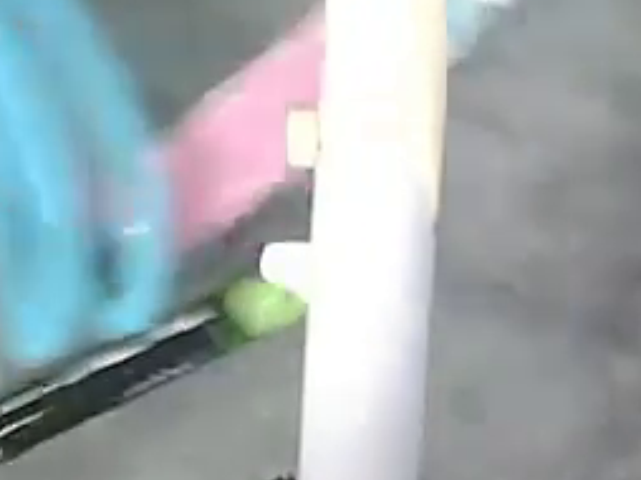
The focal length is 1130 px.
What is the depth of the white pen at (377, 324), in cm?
12.1
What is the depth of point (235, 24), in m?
0.190
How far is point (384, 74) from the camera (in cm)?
12.0
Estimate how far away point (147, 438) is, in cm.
21.0
